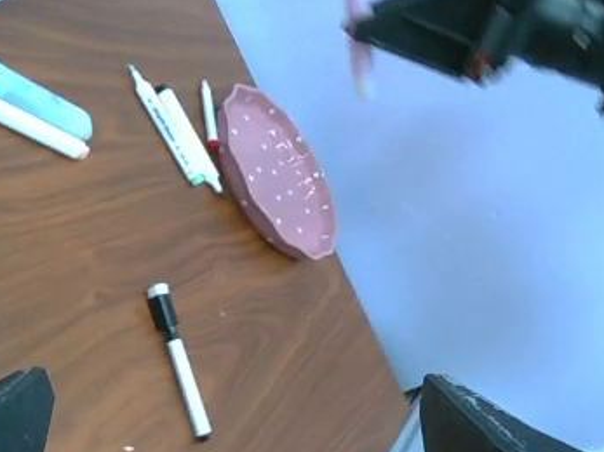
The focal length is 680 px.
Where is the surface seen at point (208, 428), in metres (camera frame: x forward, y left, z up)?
(0.447, 0.063, -0.137)

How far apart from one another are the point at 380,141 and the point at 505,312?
24.8cm

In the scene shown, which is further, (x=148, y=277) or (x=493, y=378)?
(x=493, y=378)

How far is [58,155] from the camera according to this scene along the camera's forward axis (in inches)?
17.73

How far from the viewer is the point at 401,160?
815 millimetres

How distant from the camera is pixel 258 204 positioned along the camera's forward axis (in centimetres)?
62.6

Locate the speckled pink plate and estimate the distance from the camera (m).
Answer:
(277, 193), 0.696 m

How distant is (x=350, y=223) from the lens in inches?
33.42

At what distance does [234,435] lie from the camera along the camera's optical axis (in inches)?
18.95

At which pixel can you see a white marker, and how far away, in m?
[185, 392], 0.448 m

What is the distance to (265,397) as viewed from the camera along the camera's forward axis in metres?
0.537

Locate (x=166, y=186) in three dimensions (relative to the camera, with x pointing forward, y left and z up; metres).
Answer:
(0.546, 0.110, 0.031)

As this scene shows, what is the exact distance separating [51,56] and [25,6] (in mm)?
40

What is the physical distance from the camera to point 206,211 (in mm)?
582

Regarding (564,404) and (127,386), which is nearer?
(127,386)

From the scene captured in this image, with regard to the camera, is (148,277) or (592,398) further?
(592,398)

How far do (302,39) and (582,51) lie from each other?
0.429 metres

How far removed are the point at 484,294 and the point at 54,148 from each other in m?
0.534

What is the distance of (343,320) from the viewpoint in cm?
72.9
